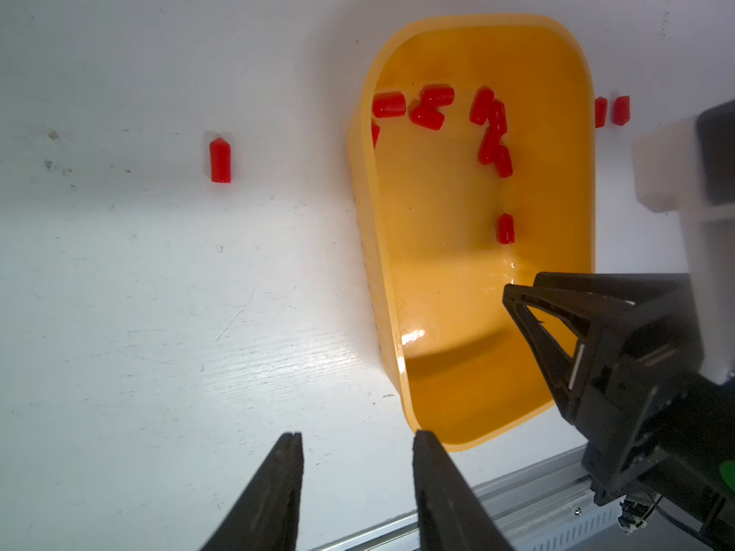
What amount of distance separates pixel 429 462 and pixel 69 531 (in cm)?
25.8

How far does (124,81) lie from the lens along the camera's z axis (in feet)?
0.543

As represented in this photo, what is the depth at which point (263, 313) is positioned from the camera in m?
0.213

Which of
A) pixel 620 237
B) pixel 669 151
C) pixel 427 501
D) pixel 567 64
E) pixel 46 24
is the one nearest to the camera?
pixel 427 501

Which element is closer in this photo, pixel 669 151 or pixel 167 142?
pixel 669 151

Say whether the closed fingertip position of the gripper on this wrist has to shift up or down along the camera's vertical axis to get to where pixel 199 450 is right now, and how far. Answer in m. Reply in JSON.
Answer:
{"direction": "down", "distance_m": 0.065}

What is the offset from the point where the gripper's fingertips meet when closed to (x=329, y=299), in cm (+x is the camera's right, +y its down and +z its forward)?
(-2.6, -3.3, 13.3)

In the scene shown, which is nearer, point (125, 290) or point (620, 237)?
point (125, 290)

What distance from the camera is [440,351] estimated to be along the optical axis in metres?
0.268

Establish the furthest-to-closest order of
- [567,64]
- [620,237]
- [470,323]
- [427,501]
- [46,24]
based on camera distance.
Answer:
[620,237] > [470,323] > [567,64] > [46,24] > [427,501]

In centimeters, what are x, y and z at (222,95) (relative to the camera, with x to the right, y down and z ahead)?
(-8.7, -10.1, 18.3)

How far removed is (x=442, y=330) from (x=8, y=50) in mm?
308

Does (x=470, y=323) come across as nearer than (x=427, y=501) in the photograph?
No

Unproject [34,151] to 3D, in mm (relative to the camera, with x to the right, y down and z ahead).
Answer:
(-175, -61, 157)

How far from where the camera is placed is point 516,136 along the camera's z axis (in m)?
0.249

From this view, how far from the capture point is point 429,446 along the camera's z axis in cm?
8.5

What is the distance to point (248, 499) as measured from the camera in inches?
2.66

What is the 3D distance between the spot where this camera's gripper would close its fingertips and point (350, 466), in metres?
0.193

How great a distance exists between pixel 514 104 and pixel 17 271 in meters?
0.335

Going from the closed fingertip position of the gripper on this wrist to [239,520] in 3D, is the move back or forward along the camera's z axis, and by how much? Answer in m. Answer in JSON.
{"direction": "back", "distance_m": 0.034}

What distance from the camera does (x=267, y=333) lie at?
216 mm

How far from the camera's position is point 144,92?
16.9 cm

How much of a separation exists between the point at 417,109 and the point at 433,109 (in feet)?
0.044

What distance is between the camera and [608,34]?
279mm

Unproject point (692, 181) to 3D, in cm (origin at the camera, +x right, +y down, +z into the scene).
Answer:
(11.2, -3.0, 10.9)

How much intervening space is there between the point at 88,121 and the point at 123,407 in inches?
6.25
